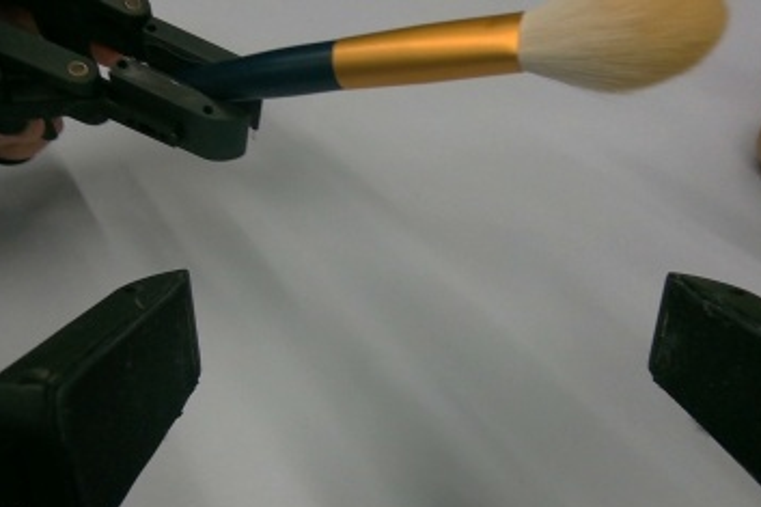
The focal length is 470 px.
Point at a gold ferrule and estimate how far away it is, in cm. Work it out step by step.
Location: (462, 48)
Edge pixels: (335, 65), (517, 42)
Span in pixels = √((517 - 335)² + (65 - 42)²) = 183 px
True span ≈ 4.4 cm
Distance from the camera = focal length · true span / span in pixels = 470 · 4.4 / 183 = 11.3 cm
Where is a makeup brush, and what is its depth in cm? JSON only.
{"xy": [611, 46], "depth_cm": 9.3}
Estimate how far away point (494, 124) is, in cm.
22.2
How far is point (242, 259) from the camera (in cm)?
20.0
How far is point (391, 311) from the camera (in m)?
0.17
